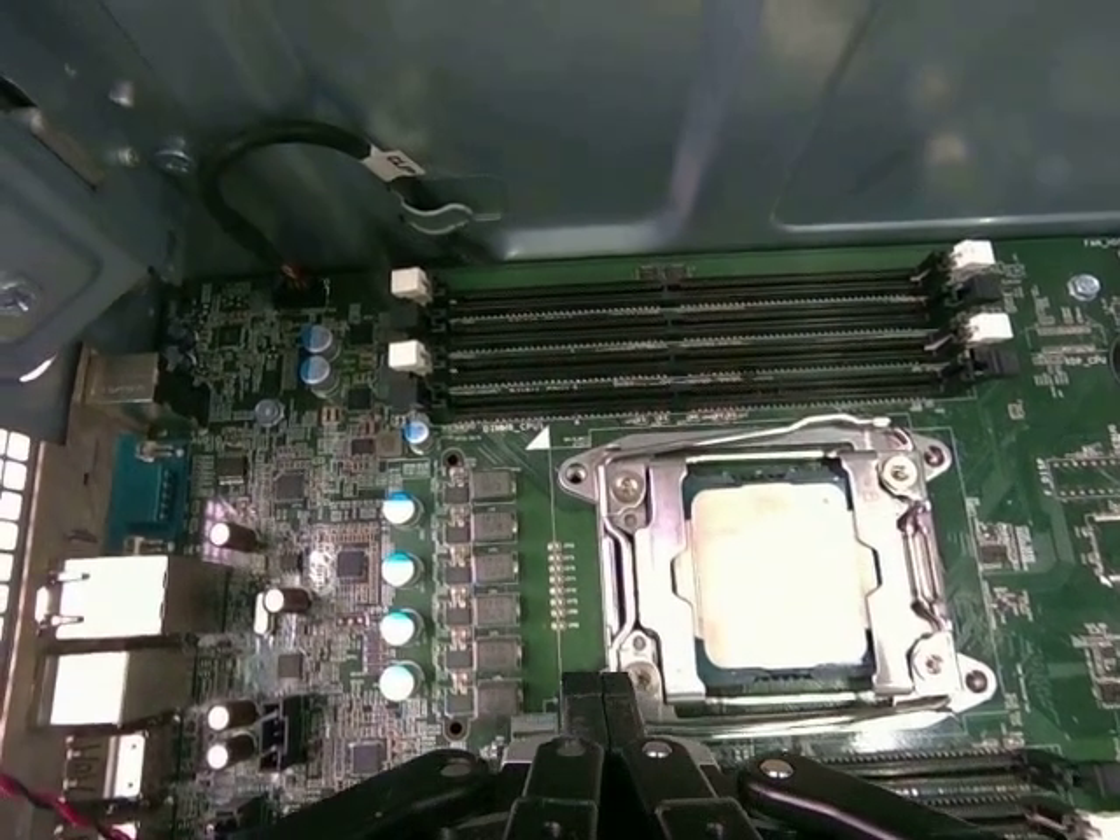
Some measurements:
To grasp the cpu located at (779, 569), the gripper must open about 44 mm.
